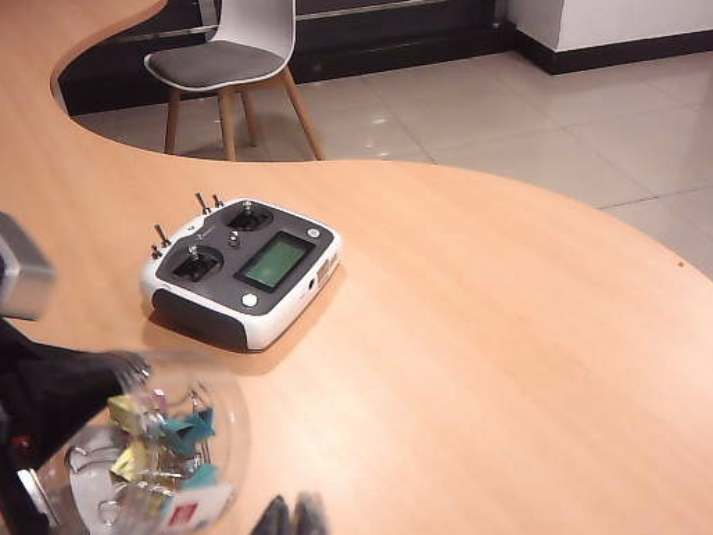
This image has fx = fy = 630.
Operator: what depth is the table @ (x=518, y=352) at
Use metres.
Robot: 0.567 m
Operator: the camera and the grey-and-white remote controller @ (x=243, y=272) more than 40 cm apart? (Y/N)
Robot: Y
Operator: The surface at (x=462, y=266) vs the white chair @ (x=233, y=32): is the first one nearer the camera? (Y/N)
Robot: Y
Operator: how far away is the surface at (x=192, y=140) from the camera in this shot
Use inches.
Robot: 112.5 in
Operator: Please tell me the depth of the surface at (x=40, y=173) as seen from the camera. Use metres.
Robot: 0.879 m
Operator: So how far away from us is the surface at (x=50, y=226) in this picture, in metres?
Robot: 0.767 m
